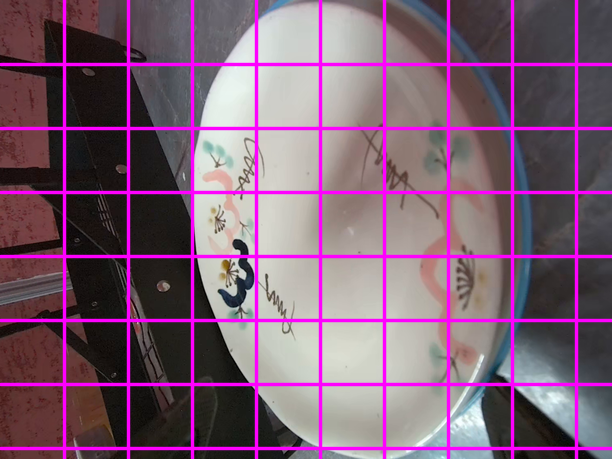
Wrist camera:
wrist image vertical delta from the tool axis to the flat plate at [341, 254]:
1.9cm up.
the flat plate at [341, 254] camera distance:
13.7cm.
